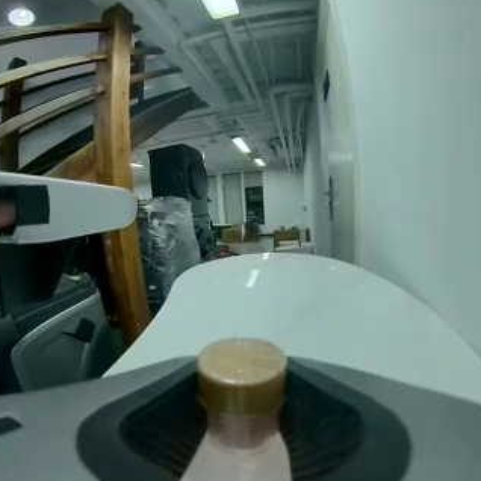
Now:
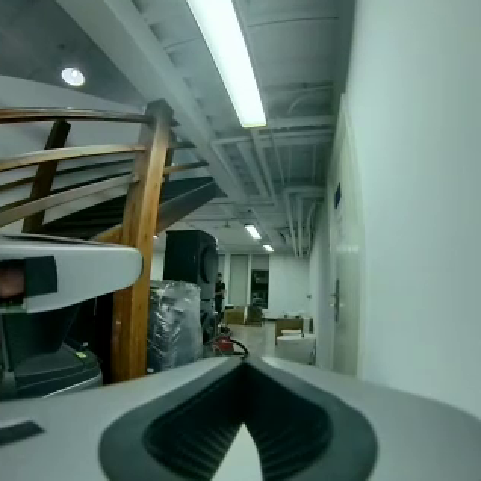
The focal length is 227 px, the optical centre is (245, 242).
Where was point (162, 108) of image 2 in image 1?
[119, 12]
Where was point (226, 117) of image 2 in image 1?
[193, 13]
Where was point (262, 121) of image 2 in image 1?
[235, 10]
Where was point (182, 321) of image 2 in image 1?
[176, 235]
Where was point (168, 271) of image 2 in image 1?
[156, 190]
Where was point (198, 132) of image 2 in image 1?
[165, 35]
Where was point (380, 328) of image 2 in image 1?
[375, 204]
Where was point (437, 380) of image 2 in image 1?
[445, 231]
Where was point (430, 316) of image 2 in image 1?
[430, 163]
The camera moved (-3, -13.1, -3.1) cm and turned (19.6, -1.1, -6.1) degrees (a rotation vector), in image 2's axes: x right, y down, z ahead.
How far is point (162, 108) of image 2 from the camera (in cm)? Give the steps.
Same point in image 1: (119, 12)
Lens distortion: too large to triangulate
Depth by eye ≈ 126.8 cm
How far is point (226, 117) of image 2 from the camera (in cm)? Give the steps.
Same point in image 1: (193, 13)
Lens distortion: too large to triangulate
Depth by eye ≈ 169.4 cm
